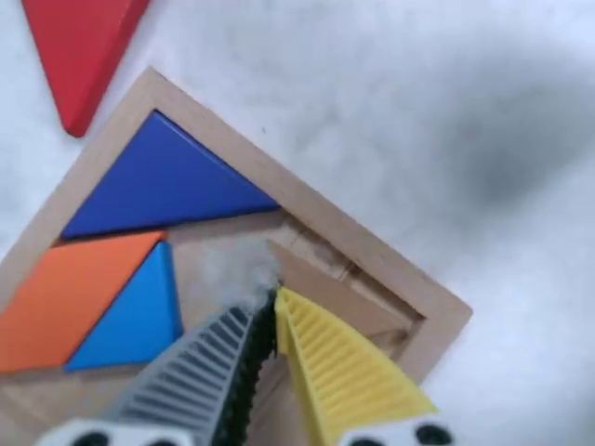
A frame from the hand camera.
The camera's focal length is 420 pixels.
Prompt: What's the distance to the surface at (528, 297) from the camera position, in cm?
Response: ~12.9 centimeters.

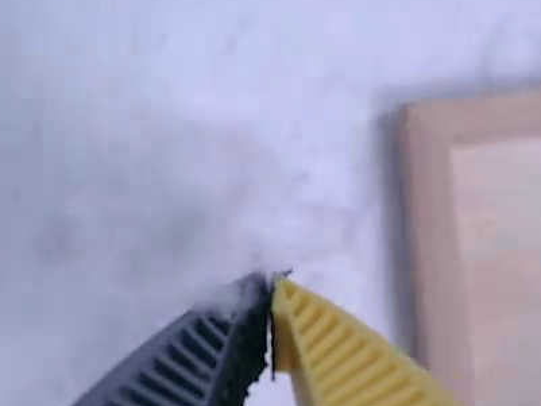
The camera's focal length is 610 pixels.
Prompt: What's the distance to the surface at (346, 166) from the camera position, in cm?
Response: ~14.3 centimeters.

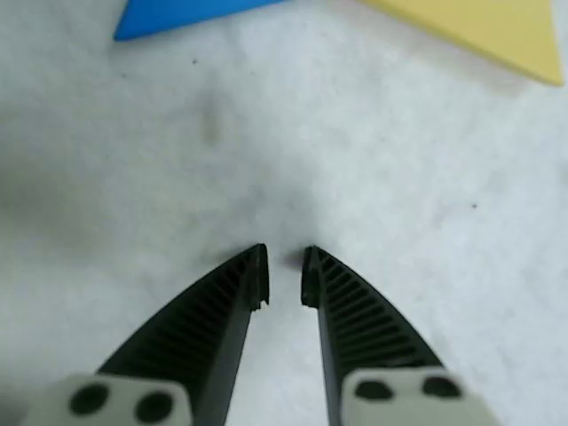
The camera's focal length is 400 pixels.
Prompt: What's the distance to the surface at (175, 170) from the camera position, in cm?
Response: ~11.3 centimeters.

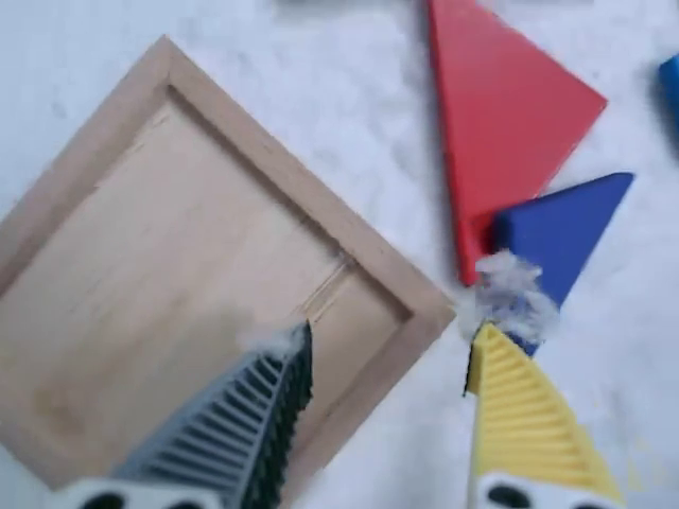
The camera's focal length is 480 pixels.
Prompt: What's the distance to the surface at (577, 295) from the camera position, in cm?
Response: ~15.0 centimeters.

